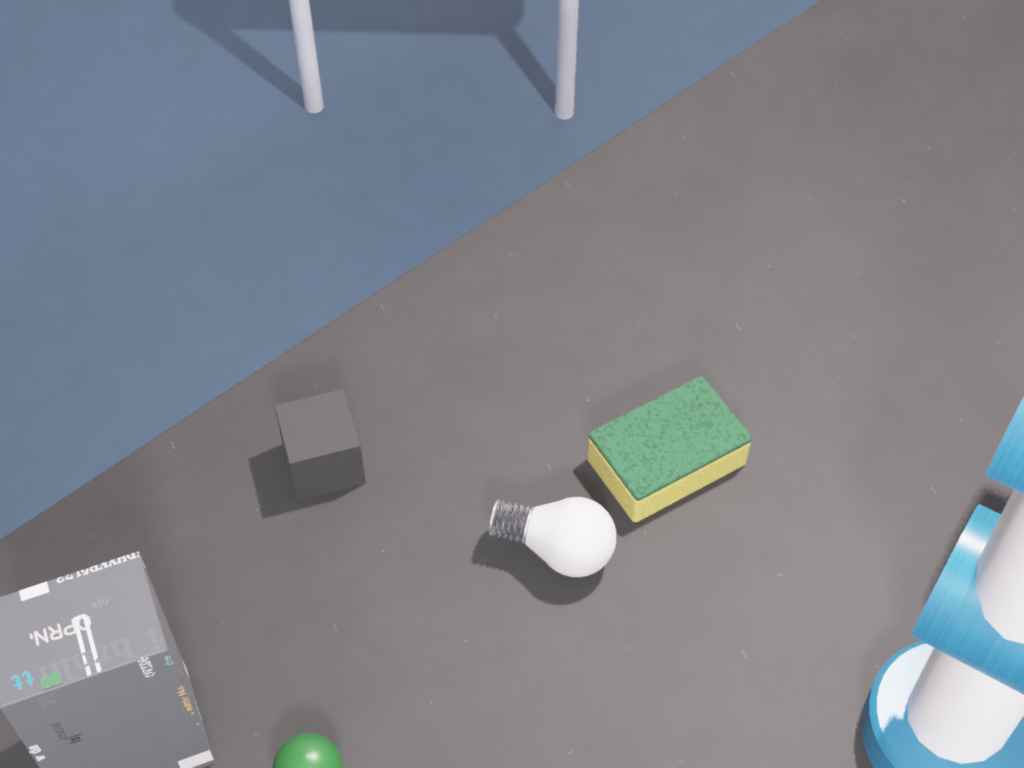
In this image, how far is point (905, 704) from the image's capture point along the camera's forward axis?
0.959 m

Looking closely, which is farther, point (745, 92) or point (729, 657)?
point (745, 92)

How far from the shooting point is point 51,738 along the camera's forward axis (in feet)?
2.845

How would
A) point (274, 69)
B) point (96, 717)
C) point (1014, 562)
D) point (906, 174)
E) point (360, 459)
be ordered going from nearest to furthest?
point (1014, 562) → point (96, 717) → point (360, 459) → point (906, 174) → point (274, 69)

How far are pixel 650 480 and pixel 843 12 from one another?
21.26 inches

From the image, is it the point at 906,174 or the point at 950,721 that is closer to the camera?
the point at 950,721

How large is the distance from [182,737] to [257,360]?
47.33 inches

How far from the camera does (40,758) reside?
0.881 m

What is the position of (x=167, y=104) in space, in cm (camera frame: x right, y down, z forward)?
(-52.4, -42.5, 237.1)

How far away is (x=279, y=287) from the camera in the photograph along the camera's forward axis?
7.113 ft

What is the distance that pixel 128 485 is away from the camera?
1.089m

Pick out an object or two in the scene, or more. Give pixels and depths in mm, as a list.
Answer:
- bulb (560, 533): 1013 mm

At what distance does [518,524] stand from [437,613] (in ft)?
0.262

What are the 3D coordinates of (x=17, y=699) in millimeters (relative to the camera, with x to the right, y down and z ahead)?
(-261, 166, 822)

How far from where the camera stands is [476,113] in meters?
2.361

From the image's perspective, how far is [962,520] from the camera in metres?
1.074

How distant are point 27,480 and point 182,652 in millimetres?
1053

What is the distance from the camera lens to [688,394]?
1.091 meters
